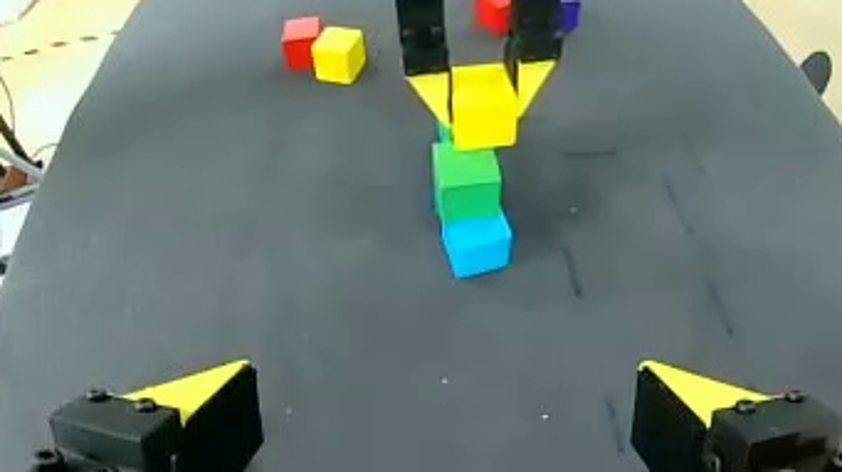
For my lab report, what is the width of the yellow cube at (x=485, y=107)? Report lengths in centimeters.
3.1
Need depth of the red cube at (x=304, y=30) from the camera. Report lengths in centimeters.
37.9
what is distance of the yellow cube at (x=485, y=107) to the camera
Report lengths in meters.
0.247
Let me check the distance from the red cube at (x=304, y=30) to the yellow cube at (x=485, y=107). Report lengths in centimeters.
20.5
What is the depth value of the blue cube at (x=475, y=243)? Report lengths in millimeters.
263
